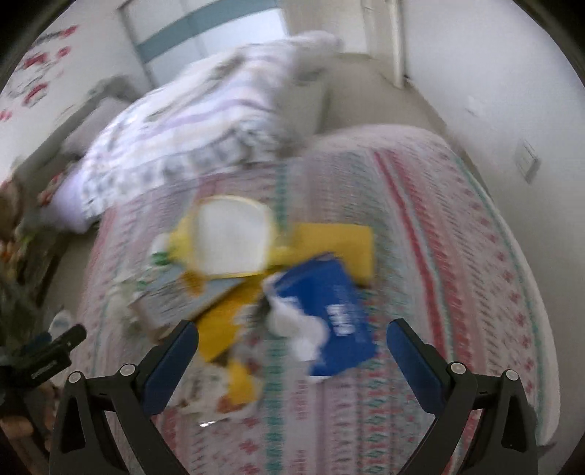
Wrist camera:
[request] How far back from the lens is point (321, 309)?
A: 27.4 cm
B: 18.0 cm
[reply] B
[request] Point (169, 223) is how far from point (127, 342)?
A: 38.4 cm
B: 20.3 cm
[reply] B
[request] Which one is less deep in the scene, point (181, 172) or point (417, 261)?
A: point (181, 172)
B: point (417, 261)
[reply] B
